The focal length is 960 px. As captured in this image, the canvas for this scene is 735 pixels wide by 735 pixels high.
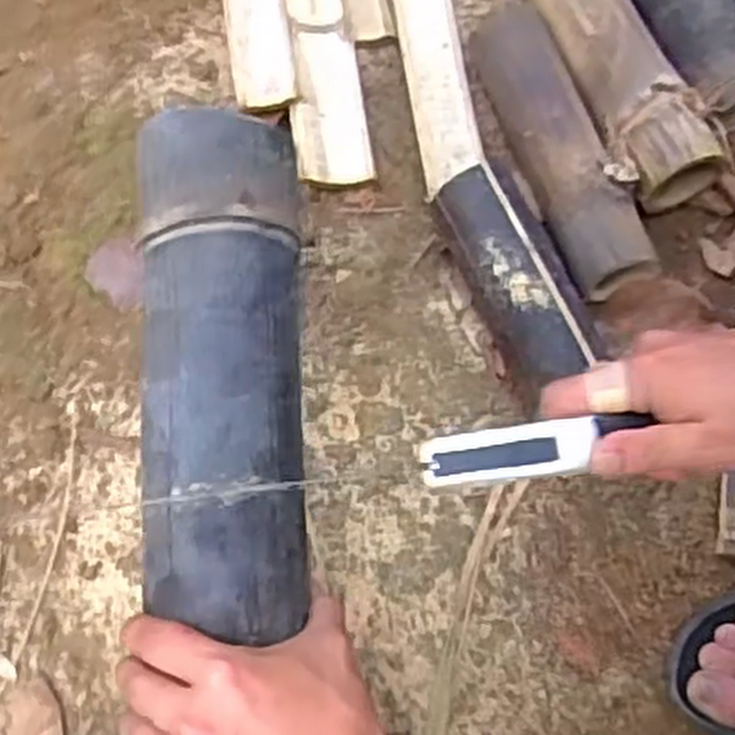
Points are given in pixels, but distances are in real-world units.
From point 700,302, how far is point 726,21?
0.210 metres

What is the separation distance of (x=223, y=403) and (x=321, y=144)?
34.4 cm

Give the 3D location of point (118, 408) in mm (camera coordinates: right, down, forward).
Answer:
(-175, 30, 677)

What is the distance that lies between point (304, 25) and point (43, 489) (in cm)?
40.6

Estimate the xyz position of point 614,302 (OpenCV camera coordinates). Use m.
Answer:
(0.176, -0.044, 0.702)

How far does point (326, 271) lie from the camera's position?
722 mm

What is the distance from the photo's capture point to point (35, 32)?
0.794 meters

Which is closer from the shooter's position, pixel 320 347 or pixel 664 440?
pixel 664 440

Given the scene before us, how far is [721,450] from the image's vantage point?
42.4cm

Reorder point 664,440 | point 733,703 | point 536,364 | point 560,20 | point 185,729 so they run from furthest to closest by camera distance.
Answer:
point 560,20 → point 536,364 → point 733,703 → point 664,440 → point 185,729

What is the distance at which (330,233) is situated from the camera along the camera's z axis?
29.04 inches

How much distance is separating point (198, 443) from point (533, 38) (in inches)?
17.81

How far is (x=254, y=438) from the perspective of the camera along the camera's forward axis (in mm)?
454

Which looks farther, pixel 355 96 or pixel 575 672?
pixel 355 96

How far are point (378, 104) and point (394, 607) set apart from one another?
40.5cm

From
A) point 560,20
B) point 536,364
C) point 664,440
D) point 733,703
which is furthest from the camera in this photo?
point 560,20

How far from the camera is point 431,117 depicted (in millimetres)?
778

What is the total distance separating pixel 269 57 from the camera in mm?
755

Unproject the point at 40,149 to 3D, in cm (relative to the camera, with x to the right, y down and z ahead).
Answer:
(-24.9, -16.3, 75.3)

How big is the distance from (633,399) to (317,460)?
0.271m

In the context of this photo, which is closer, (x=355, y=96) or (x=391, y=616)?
(x=391, y=616)

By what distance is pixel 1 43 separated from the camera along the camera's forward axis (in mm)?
793

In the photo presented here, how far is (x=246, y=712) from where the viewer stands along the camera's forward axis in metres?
0.388
